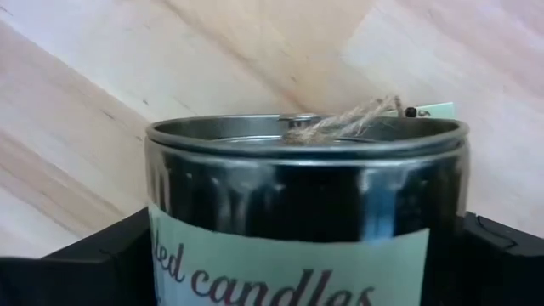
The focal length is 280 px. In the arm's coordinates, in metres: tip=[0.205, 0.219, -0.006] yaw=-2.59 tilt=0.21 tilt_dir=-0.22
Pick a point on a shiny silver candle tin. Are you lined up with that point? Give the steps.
Shiny silver candle tin: at (307, 212)
Where the gripper would land: (297, 200)
Error right in the picture ~ 0.005 m
Error up in the picture ~ 0.021 m (as if seen from straight overhead; perspective puts the point's pixel below the landing spot)
Picture right, in the arm's axes = (cos(yaw), sin(yaw)) = (cos(-2.59), sin(-2.59)) = (-0.852, -0.524)
Picture up, in the arm's axes = (-sin(yaw), cos(yaw)) = (0.524, -0.852)
Move = error right * picture right + error up * picture up = 0.005 * (-0.852, -0.524) + 0.021 * (0.524, -0.852) = (0.007, -0.021) m
Goal = tip + move = (0.205, 0.219) + (0.007, -0.021) = (0.212, 0.198) m
Distance to move = sqrt(0.007**2 + (-0.021)**2) = 0.022 m
Lined up (within 0.02 m)? 0.022 >= 0.02, so no
